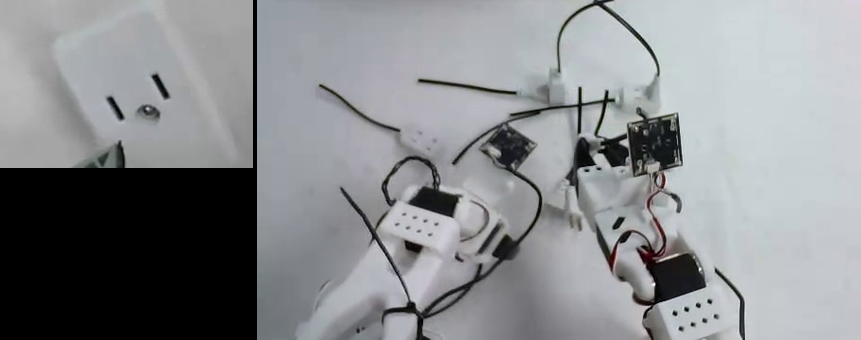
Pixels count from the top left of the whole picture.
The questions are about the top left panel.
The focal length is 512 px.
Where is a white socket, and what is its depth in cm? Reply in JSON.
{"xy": [148, 102], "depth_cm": 12.6}
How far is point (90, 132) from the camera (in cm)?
13.2
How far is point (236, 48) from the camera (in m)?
0.124
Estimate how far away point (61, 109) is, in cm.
13.1
